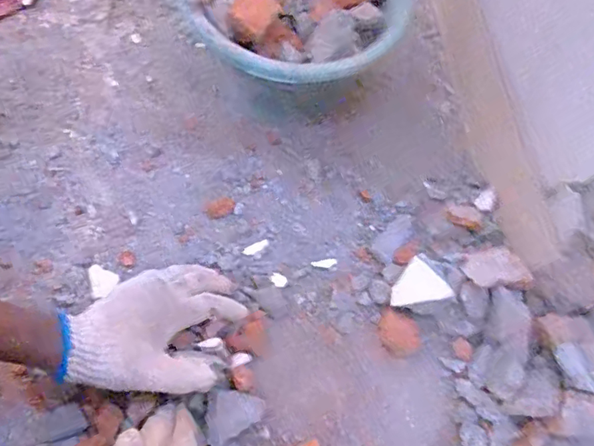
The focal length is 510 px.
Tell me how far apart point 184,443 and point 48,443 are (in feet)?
0.504

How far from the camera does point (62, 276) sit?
56.2cm

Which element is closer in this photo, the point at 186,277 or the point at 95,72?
the point at 186,277

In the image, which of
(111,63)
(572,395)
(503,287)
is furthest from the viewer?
(111,63)

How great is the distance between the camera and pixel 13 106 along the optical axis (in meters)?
0.650

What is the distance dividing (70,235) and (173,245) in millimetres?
123

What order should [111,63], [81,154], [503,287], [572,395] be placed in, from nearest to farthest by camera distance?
[572,395] → [503,287] → [81,154] → [111,63]

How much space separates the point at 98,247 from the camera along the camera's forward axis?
583 mm

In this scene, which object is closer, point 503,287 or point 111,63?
point 503,287

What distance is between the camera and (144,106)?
673 mm

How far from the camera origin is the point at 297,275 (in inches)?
23.40

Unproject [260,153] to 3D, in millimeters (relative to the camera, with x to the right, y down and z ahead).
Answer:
(-48, -91, 663)

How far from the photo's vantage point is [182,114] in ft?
2.215

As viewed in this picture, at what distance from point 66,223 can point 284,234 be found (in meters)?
0.261

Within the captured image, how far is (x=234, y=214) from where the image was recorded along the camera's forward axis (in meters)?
0.622

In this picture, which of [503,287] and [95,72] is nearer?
[503,287]

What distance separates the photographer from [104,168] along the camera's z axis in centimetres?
62.9

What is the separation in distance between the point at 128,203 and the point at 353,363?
326 millimetres

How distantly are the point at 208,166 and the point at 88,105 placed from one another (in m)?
0.188

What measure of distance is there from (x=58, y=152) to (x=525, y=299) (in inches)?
22.66

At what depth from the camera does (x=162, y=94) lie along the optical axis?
0.686m

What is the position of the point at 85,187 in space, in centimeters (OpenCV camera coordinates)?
(-26.2, -4.4, 61.7)

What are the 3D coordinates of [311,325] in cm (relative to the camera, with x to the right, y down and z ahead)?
(1.6, 11.5, 57.4)
